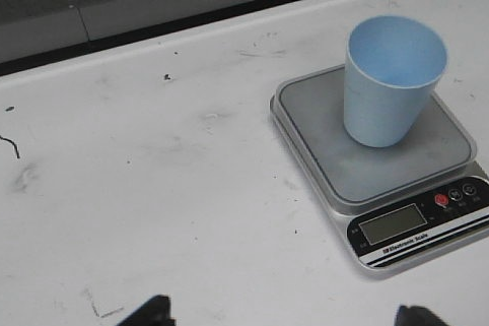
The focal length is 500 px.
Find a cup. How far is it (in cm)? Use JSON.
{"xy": [395, 63], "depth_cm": 40.3}
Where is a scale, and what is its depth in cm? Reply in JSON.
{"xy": [409, 202], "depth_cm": 41.7}
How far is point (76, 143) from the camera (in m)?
0.452
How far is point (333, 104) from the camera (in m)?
0.446
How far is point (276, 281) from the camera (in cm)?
39.6
